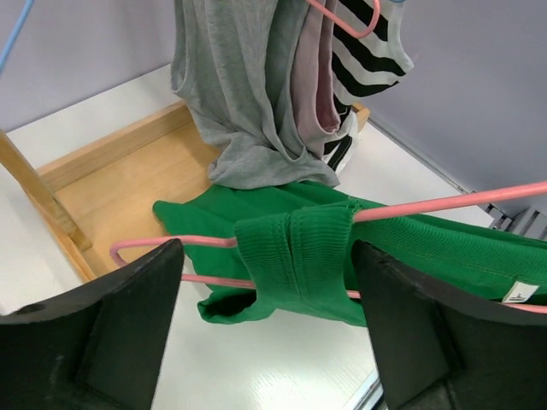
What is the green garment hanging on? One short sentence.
The green garment is hanging on a pink hanger.
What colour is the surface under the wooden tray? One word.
White
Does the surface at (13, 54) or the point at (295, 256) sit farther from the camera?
The surface at (13, 54)
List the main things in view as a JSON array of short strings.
["green garment", "pink hanger", "grey cloth", "pink cloth", "black and white striped cloth", "wooden tray", "black gripper fingers", "white surface"]
